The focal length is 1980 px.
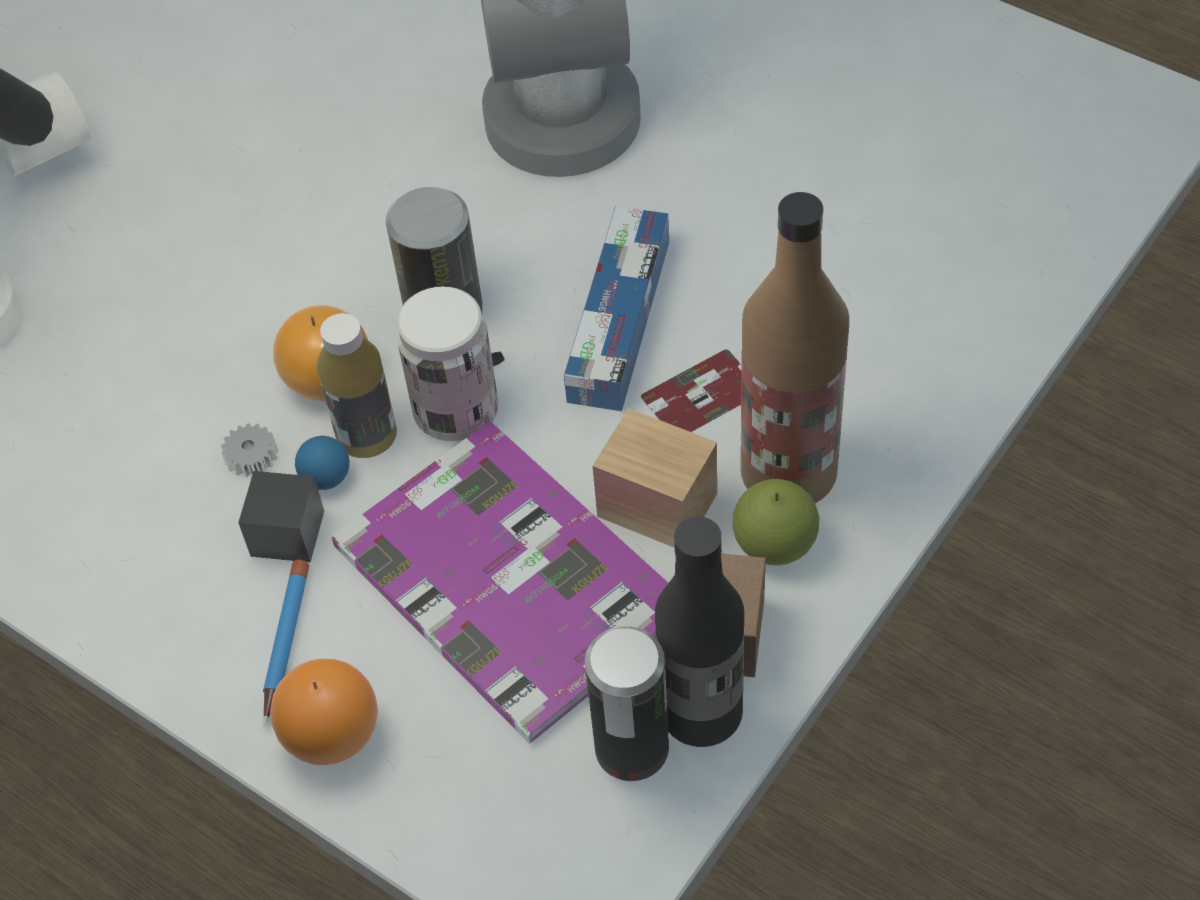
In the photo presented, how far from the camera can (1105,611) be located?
8.171 ft

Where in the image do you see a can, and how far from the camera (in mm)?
(432, 243), 1550 mm

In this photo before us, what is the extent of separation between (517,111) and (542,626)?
516 mm

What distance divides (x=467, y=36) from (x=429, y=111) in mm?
102

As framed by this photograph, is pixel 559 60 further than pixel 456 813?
Yes

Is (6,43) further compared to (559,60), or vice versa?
(6,43)

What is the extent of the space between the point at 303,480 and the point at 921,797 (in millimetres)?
1111

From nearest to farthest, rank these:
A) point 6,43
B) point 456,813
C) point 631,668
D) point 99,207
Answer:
point 631,668 < point 456,813 < point 99,207 < point 6,43

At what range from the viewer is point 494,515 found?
1.527 metres

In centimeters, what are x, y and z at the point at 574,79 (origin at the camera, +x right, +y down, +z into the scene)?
(-2.2, -31.7, 169.4)

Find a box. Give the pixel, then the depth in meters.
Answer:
[617, 309], 1.608 meters

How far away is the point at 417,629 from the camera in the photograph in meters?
1.484

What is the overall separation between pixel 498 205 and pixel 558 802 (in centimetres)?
57.4

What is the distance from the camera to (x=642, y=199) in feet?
5.671

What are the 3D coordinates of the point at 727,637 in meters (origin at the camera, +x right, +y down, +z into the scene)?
(0.084, 0.124, 1.306)

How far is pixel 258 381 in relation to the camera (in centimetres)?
163.3

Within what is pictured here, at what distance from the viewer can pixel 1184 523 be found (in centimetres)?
256.0

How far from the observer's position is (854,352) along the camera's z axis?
1.618m

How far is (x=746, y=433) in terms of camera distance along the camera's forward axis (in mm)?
1489
